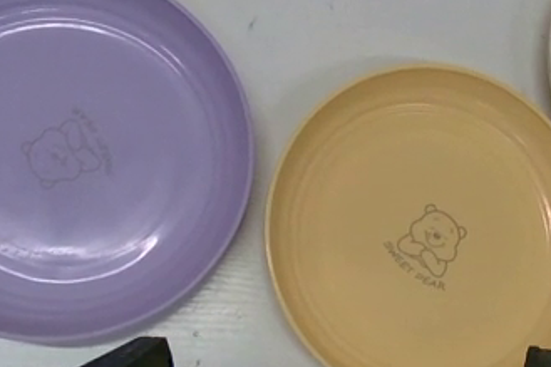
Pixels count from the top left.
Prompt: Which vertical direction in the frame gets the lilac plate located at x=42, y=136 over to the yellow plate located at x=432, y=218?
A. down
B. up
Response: A

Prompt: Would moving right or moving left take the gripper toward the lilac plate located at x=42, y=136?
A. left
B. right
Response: A

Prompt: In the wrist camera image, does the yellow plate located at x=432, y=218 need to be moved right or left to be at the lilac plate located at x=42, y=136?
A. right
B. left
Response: B

